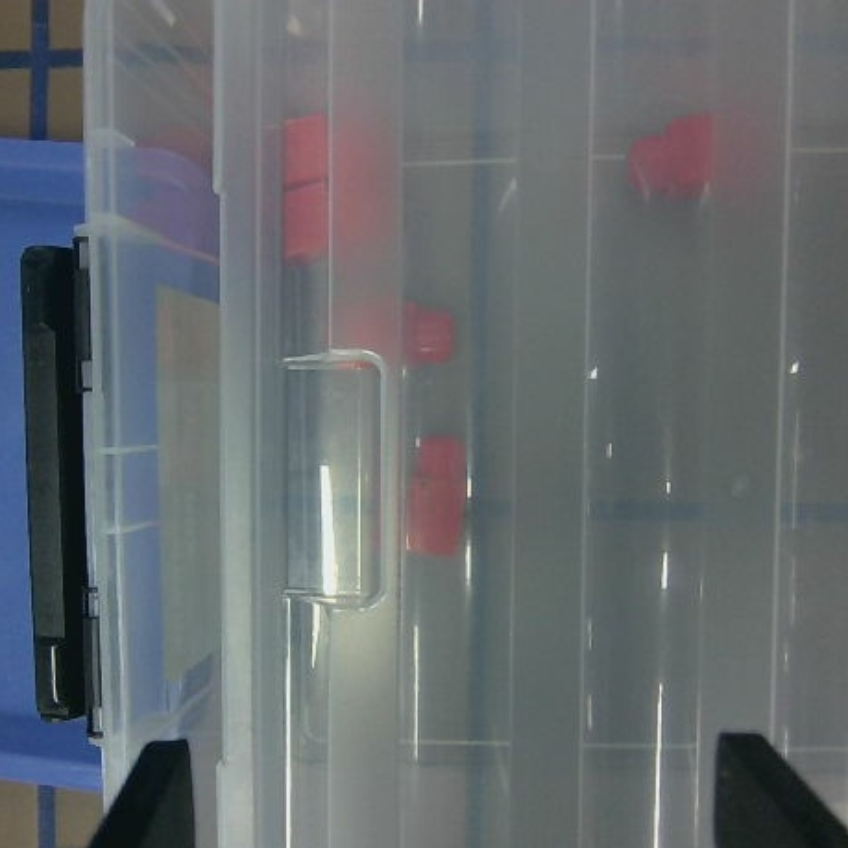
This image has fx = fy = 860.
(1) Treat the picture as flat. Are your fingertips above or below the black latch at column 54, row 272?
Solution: below
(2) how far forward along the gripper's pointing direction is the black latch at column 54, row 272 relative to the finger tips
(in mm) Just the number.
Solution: 156
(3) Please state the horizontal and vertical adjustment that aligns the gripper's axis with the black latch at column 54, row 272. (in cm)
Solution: left: 13.0; up: 10.2
